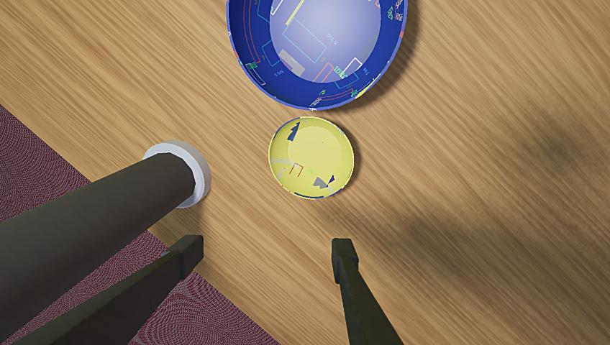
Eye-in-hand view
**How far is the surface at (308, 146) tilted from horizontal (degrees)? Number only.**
0

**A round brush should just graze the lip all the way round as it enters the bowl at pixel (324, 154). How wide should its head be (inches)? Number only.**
3.6

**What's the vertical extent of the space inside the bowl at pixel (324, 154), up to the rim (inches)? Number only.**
0.9

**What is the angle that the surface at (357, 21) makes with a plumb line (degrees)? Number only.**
90

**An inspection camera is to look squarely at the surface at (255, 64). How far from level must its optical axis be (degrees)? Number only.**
11

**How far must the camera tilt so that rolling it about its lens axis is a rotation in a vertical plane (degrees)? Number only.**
65

